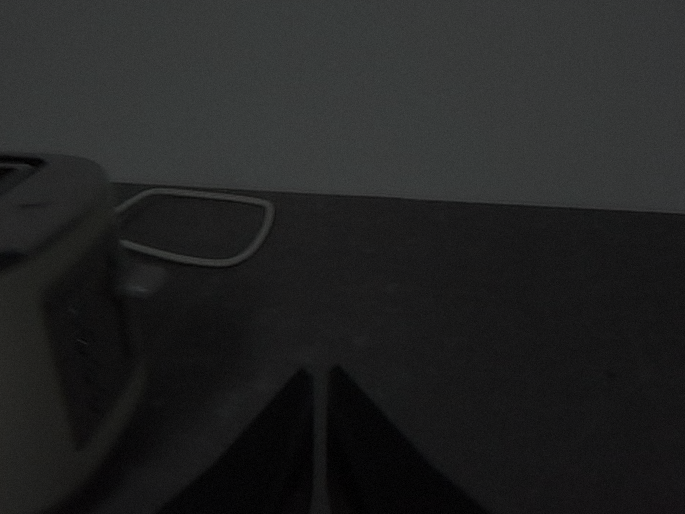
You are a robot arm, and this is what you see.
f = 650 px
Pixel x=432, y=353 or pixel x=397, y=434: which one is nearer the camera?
pixel x=397, y=434

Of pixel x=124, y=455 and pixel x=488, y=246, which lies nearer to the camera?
pixel x=124, y=455

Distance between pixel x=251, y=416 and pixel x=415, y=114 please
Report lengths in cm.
39.8 centimetres

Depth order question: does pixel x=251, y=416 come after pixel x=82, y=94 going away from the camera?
no

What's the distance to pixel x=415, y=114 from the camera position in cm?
71.1 centimetres

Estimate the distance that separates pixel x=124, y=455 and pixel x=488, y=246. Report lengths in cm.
39.9 centimetres

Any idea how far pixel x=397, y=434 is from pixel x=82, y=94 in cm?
77.1 centimetres

